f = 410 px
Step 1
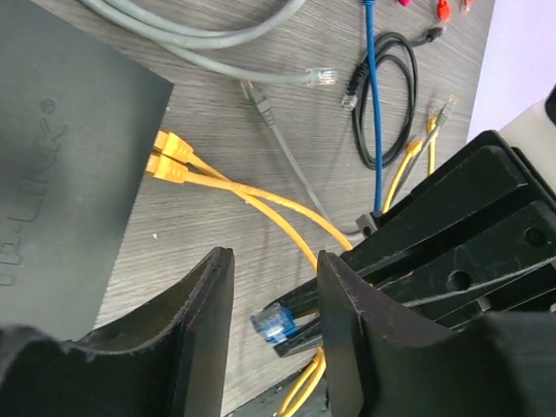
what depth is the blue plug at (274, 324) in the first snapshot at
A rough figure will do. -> about 6in
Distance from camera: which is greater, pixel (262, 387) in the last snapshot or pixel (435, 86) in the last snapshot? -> pixel (435, 86) in the last snapshot
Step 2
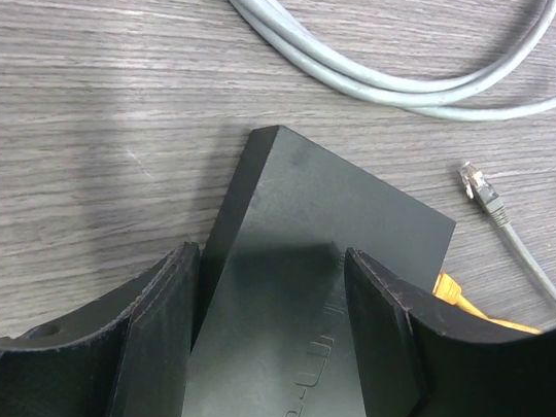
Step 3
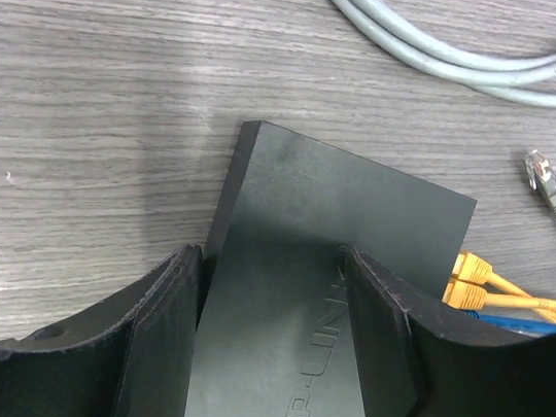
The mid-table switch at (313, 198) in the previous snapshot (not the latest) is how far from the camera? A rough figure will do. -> about 6in
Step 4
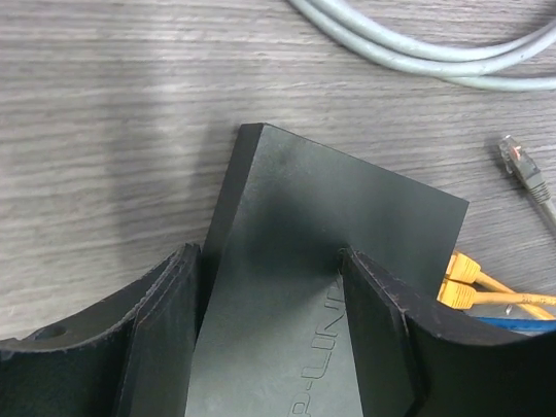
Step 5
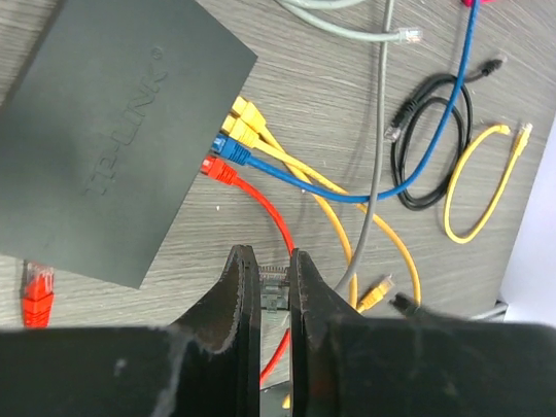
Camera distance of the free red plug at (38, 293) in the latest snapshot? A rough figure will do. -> about 9in
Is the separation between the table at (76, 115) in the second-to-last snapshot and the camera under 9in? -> yes
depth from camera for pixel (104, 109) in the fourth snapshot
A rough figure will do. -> about 5in
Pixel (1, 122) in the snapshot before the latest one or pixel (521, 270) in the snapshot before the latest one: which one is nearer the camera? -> pixel (1, 122) in the snapshot before the latest one
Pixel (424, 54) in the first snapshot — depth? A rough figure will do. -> about 19in
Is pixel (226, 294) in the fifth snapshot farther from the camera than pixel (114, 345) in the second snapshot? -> yes
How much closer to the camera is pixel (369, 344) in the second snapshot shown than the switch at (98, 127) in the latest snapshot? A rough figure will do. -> 3in
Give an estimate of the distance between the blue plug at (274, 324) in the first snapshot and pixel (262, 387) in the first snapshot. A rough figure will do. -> about 10in
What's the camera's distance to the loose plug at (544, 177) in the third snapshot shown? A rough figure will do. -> about 8in
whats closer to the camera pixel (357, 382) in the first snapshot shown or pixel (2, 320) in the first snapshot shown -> pixel (357, 382) in the first snapshot shown
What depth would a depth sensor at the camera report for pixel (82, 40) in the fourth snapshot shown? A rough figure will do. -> about 5in
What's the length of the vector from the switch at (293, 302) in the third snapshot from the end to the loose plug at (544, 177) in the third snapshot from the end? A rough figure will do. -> about 6in
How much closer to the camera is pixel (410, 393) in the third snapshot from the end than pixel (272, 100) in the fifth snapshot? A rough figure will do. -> 8in
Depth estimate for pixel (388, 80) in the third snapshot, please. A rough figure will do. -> about 7in
